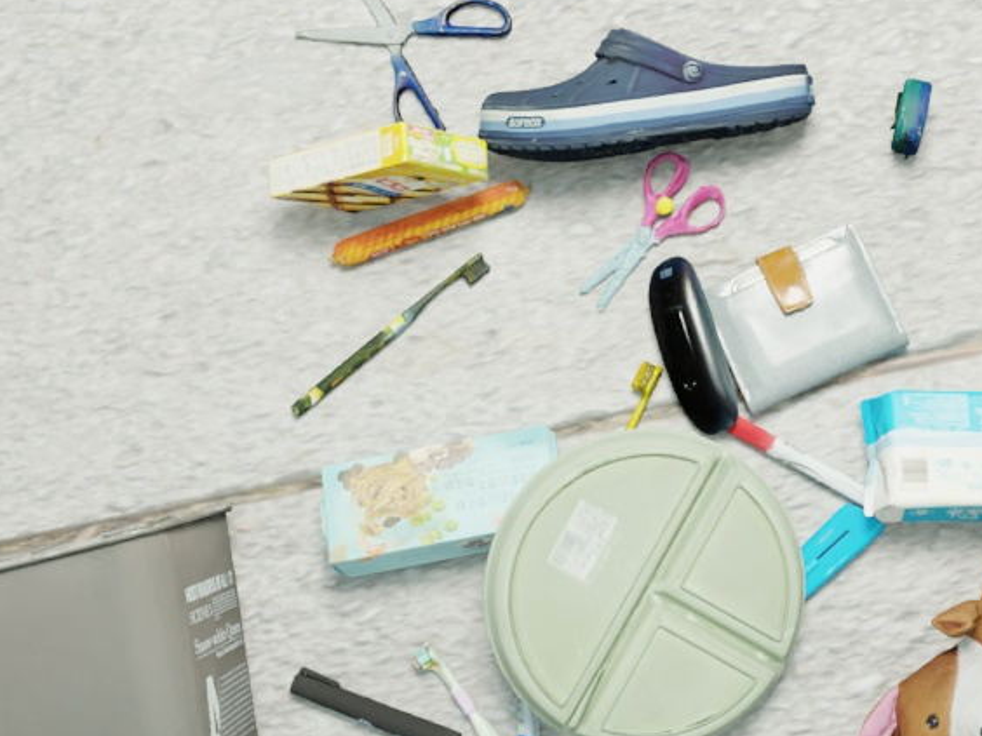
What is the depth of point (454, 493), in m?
1.139
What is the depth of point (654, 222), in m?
1.201
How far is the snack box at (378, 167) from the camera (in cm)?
115.9
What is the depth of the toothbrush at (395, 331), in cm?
121.0
